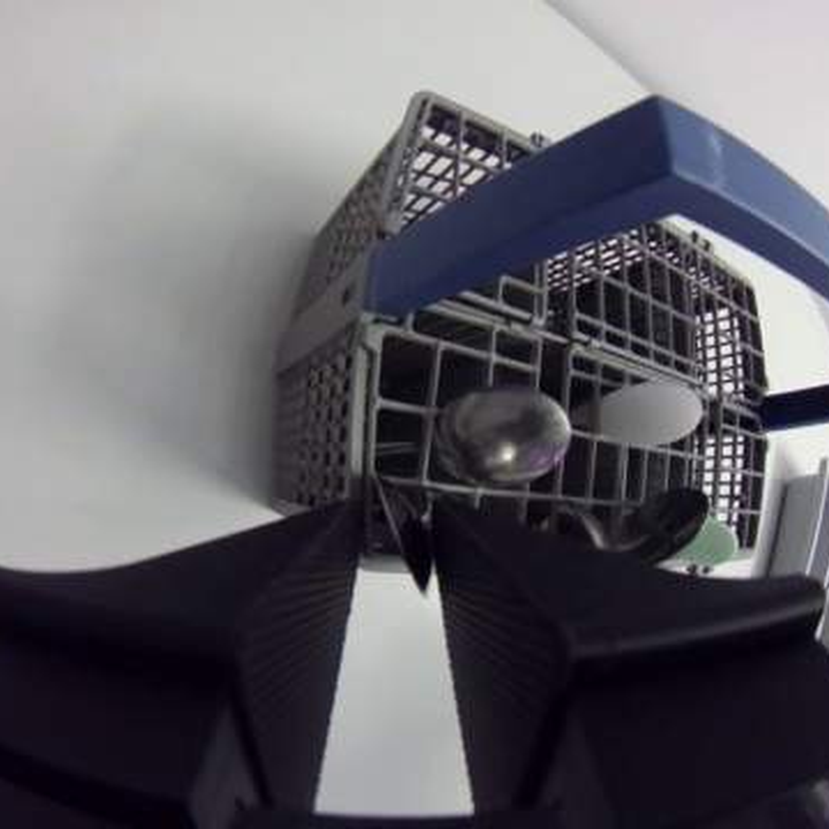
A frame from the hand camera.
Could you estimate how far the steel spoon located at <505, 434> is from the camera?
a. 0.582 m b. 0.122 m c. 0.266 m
b.
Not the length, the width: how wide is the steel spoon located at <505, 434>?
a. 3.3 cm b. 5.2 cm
a.
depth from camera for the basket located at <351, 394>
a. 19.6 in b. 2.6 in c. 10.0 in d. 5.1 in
d.
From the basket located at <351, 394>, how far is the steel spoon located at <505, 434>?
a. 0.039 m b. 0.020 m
a.
